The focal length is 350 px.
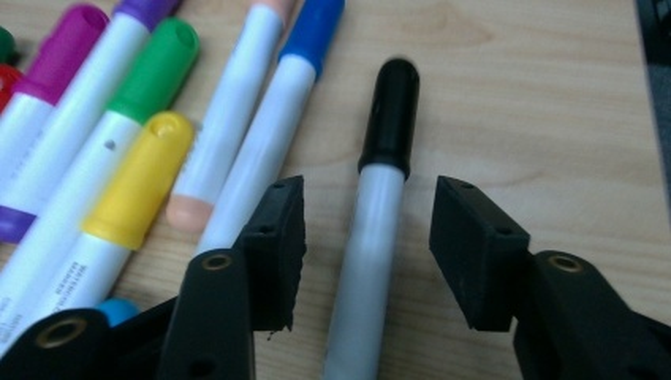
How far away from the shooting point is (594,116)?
13.1 cm

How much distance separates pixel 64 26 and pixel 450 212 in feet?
0.509

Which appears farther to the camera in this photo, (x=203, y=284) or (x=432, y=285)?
(x=432, y=285)

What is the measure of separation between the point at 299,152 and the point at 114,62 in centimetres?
7.7

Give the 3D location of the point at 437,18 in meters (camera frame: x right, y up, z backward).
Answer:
(0.045, 0.075, -0.150)

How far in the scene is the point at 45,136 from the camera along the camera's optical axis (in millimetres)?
115

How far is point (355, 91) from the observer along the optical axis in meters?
0.136

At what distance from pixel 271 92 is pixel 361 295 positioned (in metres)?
0.074

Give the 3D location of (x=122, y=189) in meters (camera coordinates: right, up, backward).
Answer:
(-0.066, 0.000, -0.106)

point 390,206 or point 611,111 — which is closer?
point 390,206

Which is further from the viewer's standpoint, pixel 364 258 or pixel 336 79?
pixel 336 79

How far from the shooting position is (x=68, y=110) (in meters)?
0.118

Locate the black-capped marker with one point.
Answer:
[372,238]

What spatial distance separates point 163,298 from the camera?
0.355 ft

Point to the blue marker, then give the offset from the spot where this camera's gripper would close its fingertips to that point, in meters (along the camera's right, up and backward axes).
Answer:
[272,135], offset (-0.029, 0.025, -0.003)

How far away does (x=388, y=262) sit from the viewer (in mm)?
101

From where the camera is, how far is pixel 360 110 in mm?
133

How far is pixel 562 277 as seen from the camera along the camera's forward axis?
6.1cm

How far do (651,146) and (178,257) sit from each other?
0.568 ft
